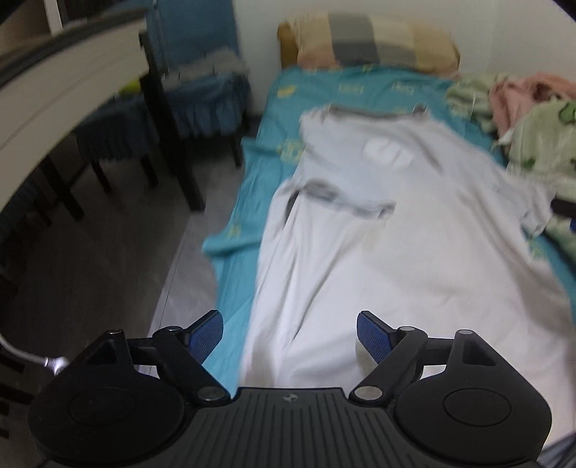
[request] How far are the surface at x=85, y=174 and the teal bed sheet seen at x=346, y=90 from each other? Measure in inches. Digits only.
[reply] 58.4
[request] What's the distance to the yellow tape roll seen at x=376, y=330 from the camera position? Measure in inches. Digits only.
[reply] not in view
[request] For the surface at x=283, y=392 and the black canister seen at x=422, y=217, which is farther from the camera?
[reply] not in frame
[request] Calculate the distance from the surface at x=215, y=369 to the surface at x=188, y=178. Measure in inches. Digits only.
[reply] 30.5
